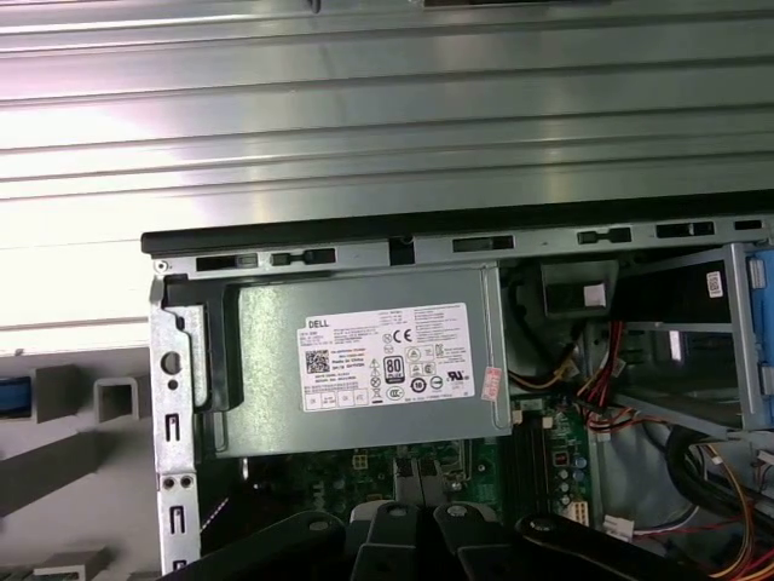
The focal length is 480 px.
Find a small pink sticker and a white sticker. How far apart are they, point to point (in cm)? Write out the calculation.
Small pink sticker: at (490, 390), depth ~ 21.6 cm
White sticker: at (396, 356), depth ~ 21.6 cm
Difference in the image plane ~ 4.5 cm
Depth difference = 21.6 - 21.6 = 0.0 cm
Straight-line distance = sqrt(difference in the image plane**2 + depth difference**2) = sqrt(4.5**2 + 0.0**2) = 4.5 cm
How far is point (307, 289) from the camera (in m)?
0.216
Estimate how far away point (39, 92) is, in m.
0.378
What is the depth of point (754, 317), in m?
0.215
